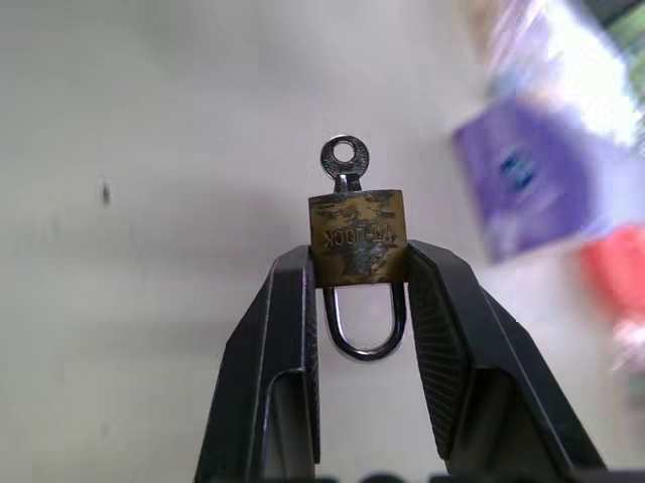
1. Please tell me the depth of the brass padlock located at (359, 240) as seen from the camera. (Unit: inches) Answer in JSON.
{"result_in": 3.7}
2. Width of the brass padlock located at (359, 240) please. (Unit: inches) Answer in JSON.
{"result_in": 0.9}
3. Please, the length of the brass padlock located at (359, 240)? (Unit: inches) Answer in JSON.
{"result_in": 2.3}
